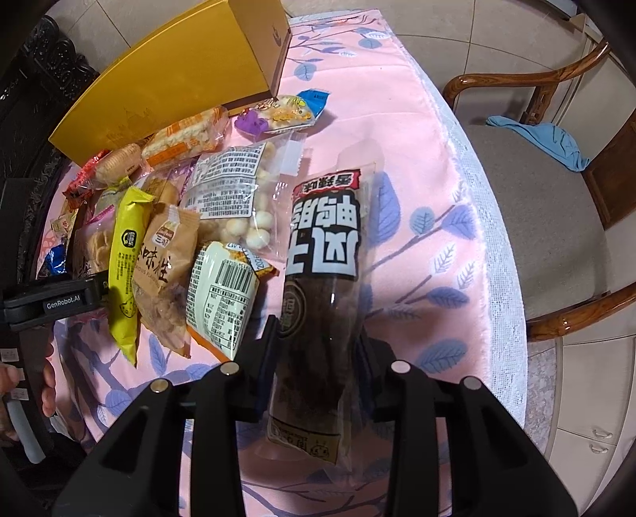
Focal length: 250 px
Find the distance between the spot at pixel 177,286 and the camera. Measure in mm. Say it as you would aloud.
one hundred twenty-seven millimetres

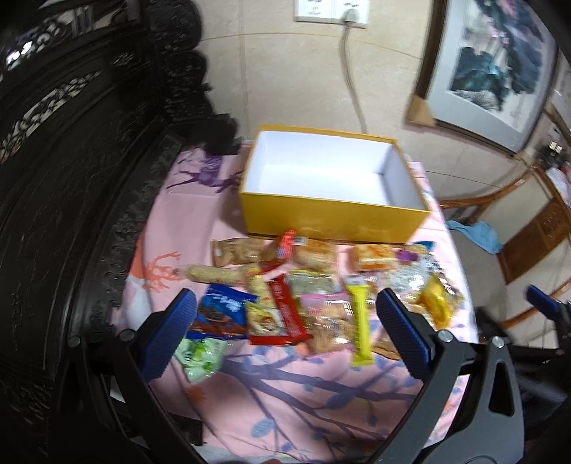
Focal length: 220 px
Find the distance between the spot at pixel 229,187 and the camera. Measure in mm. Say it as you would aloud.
five hundred one millimetres

